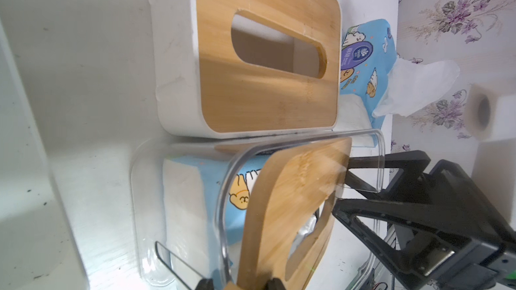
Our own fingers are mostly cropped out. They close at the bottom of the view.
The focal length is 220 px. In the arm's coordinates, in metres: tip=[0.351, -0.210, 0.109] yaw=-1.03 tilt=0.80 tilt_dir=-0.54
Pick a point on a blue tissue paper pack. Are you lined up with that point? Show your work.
Blue tissue paper pack: at (369, 54)
Going straight down, the gripper lands at: (241, 288)
Gap right in the picture: about 0.271 m
Gap up in the picture: about 0.158 m
Picture right, in the arm's axes = (cos(yaw), sin(yaw)) = (cos(-1.03), sin(-1.03)) = (0.515, -0.857)
Picture up, in the arm's axes = (-sin(yaw), cos(yaw)) = (0.857, 0.515)
Move = gap right * picture right + gap up * picture up = 0.271 * (0.515, -0.857) + 0.158 * (0.857, 0.515) = (0.275, -0.151) m
New position = tip + move = (0.351, -0.210) + (0.275, -0.151) = (0.626, -0.361) m
Distance to move = sqrt(0.275^2 + (-0.151)^2) = 0.314 m
Lined up (within 0.02 m)? 0.314 >= 0.02, so no
